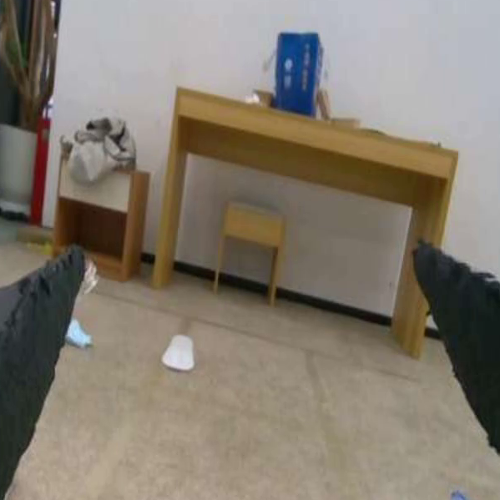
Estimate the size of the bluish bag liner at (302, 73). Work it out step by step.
Actual size ≈ 21.6 cm
Edges: (275, 72), (319, 74)
Size in pixels = √((319 − 275)² + (74 − 72)²) = 44 px
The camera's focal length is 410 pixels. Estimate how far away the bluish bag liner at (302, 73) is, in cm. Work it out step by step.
Distance from the camera = focal length × actual size ÷ size in pixels = 410 × 21.6 ÷ 44 = 201.3 cm
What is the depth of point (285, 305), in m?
2.330
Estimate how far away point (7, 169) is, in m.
2.784
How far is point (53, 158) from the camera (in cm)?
260.9
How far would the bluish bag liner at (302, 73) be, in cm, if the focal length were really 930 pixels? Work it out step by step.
Distance from the camera = focal length × actual size ÷ size in pixels = 930 × 21.6 ÷ 44 = 456.5 cm
